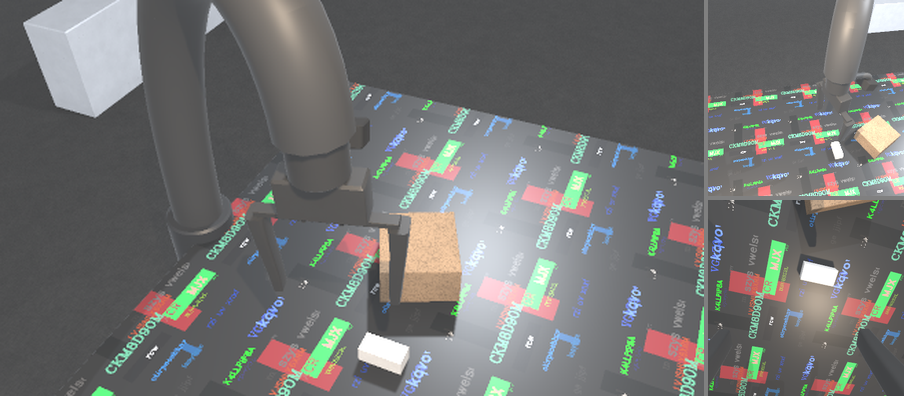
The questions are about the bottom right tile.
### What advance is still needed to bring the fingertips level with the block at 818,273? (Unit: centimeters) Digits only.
11.4

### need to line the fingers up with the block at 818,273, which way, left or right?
right

